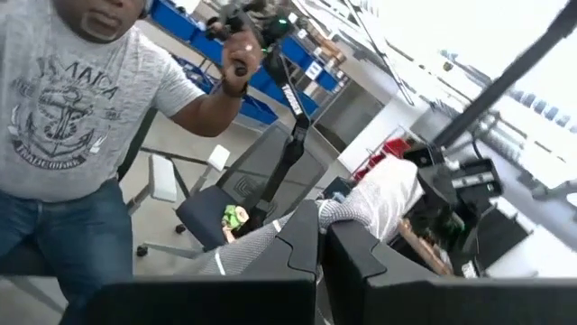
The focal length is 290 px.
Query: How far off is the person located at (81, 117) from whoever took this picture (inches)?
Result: about 28.1 in
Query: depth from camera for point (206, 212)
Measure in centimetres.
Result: about 157.3 cm
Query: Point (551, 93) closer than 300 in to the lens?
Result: yep
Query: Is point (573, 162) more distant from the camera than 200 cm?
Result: yep
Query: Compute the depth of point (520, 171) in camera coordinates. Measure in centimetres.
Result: about 413.7 cm
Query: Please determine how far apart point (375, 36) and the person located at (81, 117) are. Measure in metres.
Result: about 4.935 m
